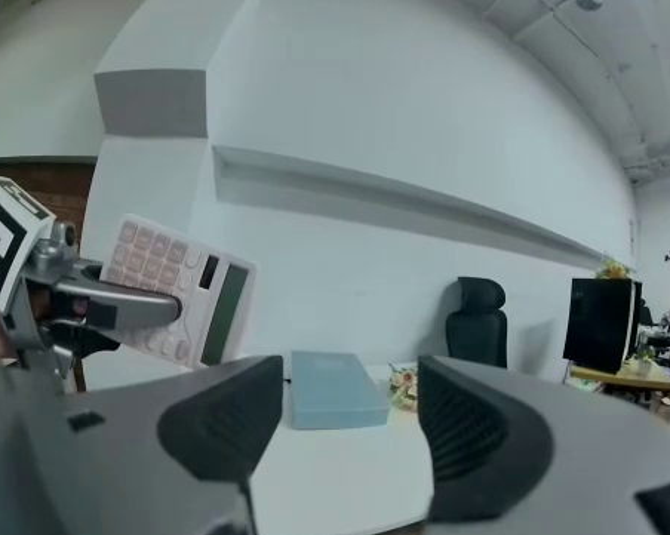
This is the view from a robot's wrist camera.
<question>How far back from the lens is the spot at pixel (239, 199) in centimeters?</question>
<answer>Roughly 78 cm from the viewpoint.</answer>
<question>What's the distance to the calculator @ (180, 292) from the camera position in centimeters?</question>
<answer>Depth: 16 cm.</answer>
<question>Farther one, the spot at pixel (178, 150) or the spot at pixel (510, 245)?</question>
<answer>Probably the spot at pixel (510, 245).</answer>
<question>What's the camera depth reading for the spot at pixel (301, 134) in centimeters?</question>
<answer>That's 65 cm.</answer>
<question>Please tell me the depth of the spot at pixel (390, 76) as seen from the camera. [centimeters]</question>
<answer>Approximately 71 cm.</answer>
<question>I need to know: is the spot at pixel (239, 317) over 11 cm from the camera? (yes/no)</question>
<answer>Yes</answer>
<question>Less than 130 cm from the camera: is that where the spot at pixel (294, 188) is? (yes/no)</question>
<answer>Yes</answer>
<question>How far is the spot at pixel (239, 199) from the calculator @ (180, 292) in centimeters?</question>
<answer>Looks like 71 cm.</answer>
